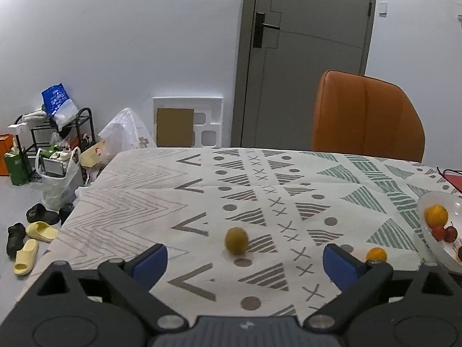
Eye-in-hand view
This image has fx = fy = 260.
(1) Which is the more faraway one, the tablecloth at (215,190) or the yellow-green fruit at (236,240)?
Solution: tablecloth
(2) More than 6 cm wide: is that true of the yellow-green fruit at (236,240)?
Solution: Nope.
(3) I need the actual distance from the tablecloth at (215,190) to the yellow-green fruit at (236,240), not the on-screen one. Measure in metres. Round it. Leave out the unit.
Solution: 0.12
